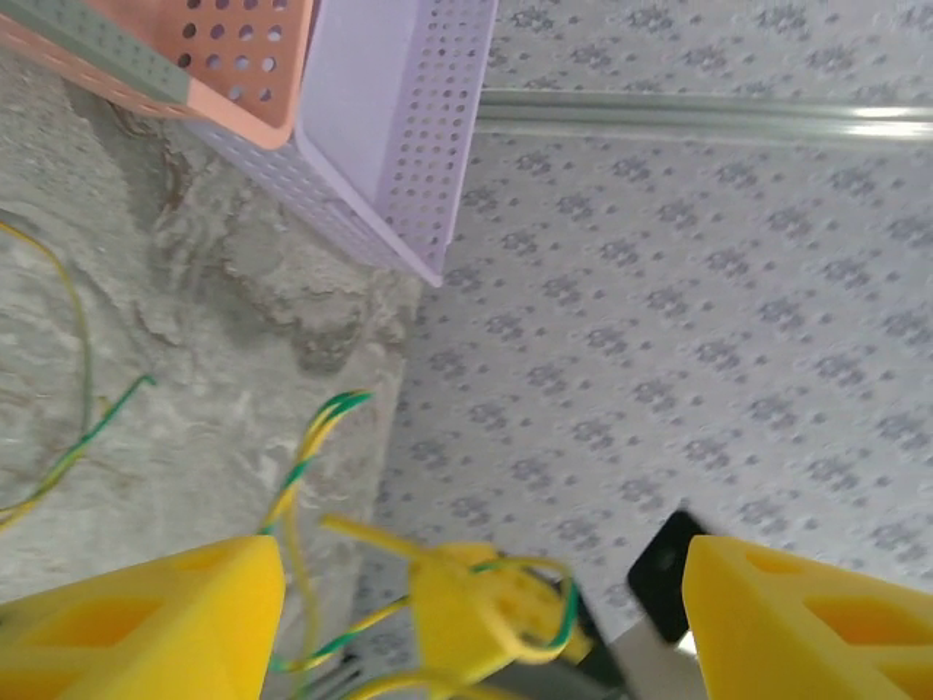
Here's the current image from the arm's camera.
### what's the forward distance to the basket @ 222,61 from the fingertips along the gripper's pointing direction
~23.5 centimetres

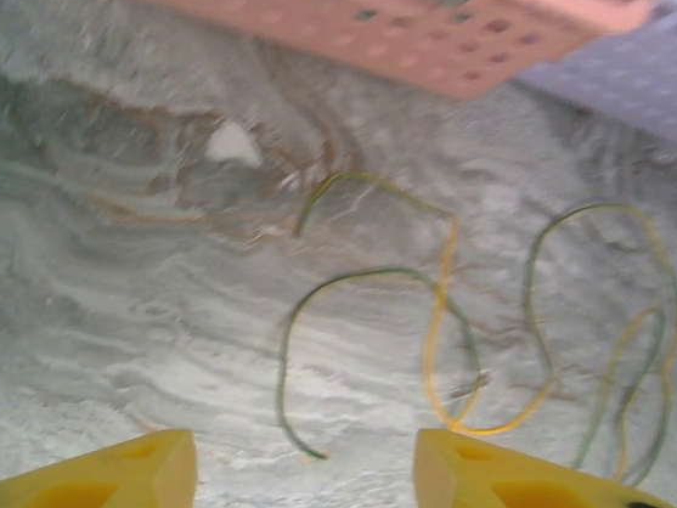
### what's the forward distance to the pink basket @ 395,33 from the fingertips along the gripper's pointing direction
~13.1 centimetres

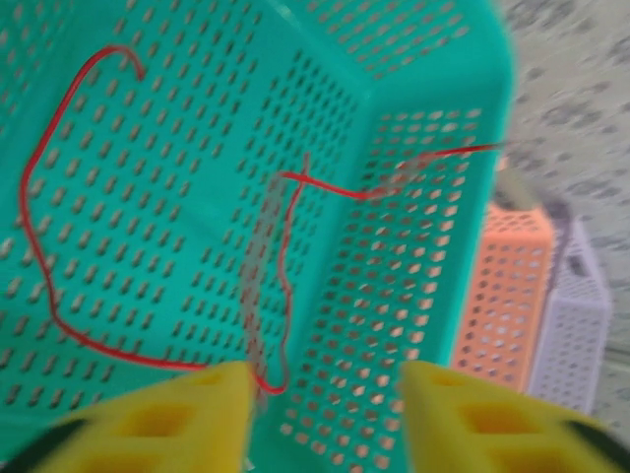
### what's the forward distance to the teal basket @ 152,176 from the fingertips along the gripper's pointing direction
~13.4 centimetres

